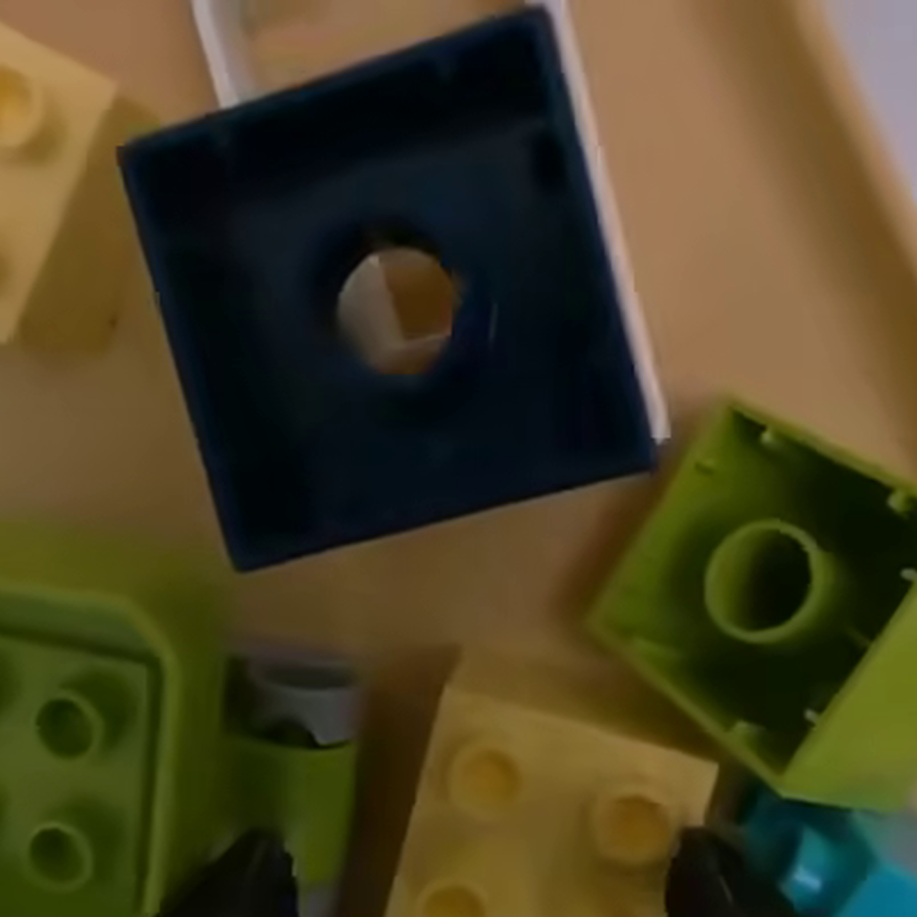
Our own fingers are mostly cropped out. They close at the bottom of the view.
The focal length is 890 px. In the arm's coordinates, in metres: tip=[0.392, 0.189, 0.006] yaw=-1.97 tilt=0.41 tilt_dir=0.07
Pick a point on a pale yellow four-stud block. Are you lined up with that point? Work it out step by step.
Pale yellow four-stud block: pixel (544, 856)
Where the gripper would land: (490, 844)
Gap right in the image ≈ 0.006 m
Gap up in the image ≈ -0.001 m
Image right, in the arm's axes = (cos(yaw), sin(yaw)) = (cos(-1.97), sin(-1.97)) = (-0.389, -0.921)
Image up, in the arm's axes = (-sin(yaw), cos(yaw)) = (0.921, -0.389)
Move = gap right × image right + gap up × image up = 0.006 × (-0.389, -0.921) + (-0.001) × (0.921, -0.389) = (-0.003, -0.005) m
Target = tip + move = (0.392, 0.189) + (-0.003, -0.005) = (0.389, 0.184) m
Length of the move = √((-0.003)² + (-0.005)²) = 0.006 m
Lined up (within 0.02 m)? 0.006 < 0.02, so yes
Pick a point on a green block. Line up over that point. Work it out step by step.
Green block: pixel (817, 594)
Where the gripper would land: (490, 844)
Gap right in the image ≈ 0.034 m
Gap up in the image ≈ 0.032 m
Image right, in the arm's axes = (cos(yaw), sin(yaw)) = (cos(-1.97), sin(-1.97)) = (-0.389, -0.921)
Image up, in the arm's axes = (-sin(yaw), cos(yaw)) = (0.921, -0.389)
Move = gap right × image right + gap up × image up = 0.034 × (-0.389, -0.921) + 0.032 × (0.921, -0.389) = (0.016, -0.044) m
Target = tip + move = (0.392, 0.189) + (0.016, -0.044) = (0.408, 0.145) m
Length of the move = √(0.016² + (-0.044)²) = 0.047 m
Lined up already (within 0.02 m)? 0.047 ≥ 0.02, so no
